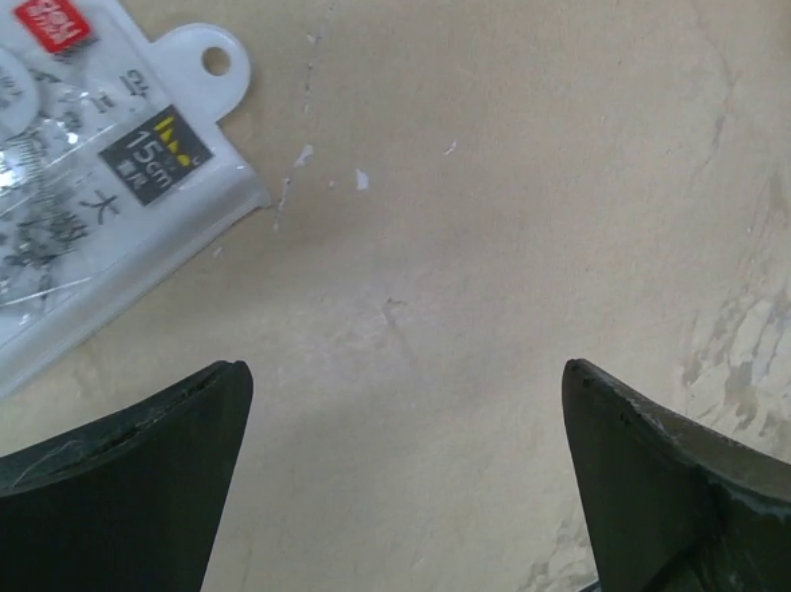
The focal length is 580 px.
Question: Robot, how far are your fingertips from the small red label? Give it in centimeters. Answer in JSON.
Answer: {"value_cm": 12.9}

